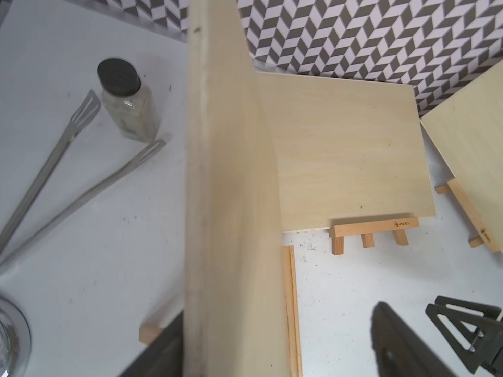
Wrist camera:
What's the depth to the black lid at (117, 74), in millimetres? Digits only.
303
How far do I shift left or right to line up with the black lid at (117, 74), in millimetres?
left: 199
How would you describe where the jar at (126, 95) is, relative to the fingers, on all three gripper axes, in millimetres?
left: 192, then up: 64, then forward: 276
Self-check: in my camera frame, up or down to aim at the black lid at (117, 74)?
up
